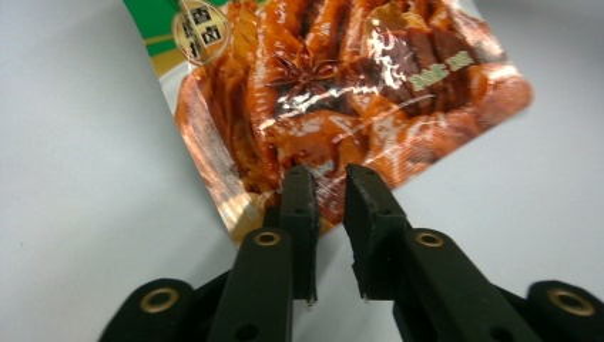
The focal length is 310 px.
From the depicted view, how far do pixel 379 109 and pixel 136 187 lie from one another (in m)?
0.107

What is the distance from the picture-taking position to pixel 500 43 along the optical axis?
6.95 inches

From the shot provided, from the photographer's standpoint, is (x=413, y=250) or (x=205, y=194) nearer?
(x=413, y=250)

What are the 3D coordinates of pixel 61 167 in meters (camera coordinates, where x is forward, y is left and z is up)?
(0.126, 0.099, 0.002)

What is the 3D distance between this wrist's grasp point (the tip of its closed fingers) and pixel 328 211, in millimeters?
8

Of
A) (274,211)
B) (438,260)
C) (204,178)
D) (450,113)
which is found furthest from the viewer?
(450,113)

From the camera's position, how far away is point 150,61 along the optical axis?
15.4 cm

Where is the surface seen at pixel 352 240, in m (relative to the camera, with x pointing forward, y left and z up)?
(0.089, -0.014, -0.020)

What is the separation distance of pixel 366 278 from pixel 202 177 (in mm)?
74

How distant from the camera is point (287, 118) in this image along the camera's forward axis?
0.127m

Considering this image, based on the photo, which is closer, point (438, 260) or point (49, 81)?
point (438, 260)

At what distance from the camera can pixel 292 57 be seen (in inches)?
5.39

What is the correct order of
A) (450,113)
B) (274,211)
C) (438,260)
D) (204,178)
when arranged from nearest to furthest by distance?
(438,260) < (274,211) < (204,178) < (450,113)

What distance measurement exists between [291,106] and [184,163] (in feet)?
0.167

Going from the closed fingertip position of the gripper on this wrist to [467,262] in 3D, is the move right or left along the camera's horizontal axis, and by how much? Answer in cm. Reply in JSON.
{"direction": "right", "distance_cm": 2.3}

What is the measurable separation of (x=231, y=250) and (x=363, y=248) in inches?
2.22

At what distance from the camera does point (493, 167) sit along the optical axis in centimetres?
13.8

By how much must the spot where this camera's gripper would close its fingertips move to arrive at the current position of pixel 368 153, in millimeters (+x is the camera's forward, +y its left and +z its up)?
(16, -18, 15)

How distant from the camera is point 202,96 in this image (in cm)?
12.9

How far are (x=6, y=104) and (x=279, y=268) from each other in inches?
6.19

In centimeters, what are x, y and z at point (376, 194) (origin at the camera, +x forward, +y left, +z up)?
(8.1, -2.0, -0.6)

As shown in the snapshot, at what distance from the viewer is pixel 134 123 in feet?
0.451

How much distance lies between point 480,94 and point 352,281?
0.110 m

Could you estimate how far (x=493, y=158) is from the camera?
0.140m

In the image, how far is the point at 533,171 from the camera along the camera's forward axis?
13.9 centimetres

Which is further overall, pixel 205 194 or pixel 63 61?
pixel 63 61

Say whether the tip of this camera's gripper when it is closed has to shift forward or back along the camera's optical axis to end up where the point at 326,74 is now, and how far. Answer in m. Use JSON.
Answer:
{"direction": "forward", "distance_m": 0.025}
